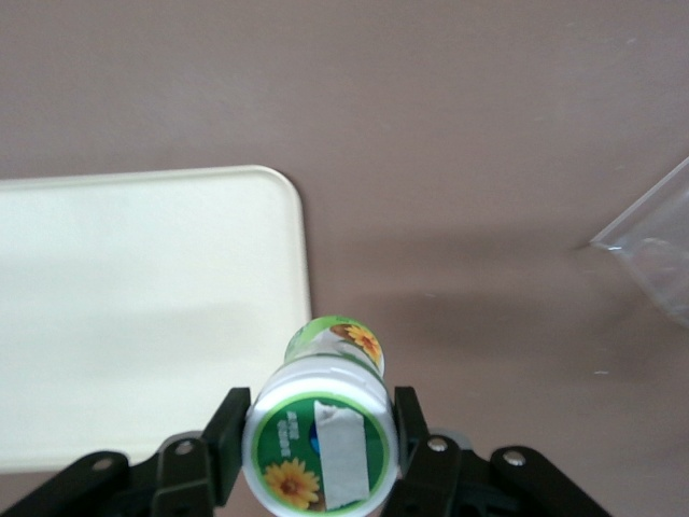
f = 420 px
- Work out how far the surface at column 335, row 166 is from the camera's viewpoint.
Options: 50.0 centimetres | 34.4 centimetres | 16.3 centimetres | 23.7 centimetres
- 34.4 centimetres
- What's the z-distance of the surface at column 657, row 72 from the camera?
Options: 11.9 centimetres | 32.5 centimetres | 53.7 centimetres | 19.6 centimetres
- 32.5 centimetres
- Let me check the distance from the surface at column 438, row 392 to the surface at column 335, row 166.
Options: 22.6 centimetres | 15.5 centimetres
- 22.6 centimetres
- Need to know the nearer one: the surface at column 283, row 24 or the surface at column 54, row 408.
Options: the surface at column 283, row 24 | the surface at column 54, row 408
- the surface at column 283, row 24
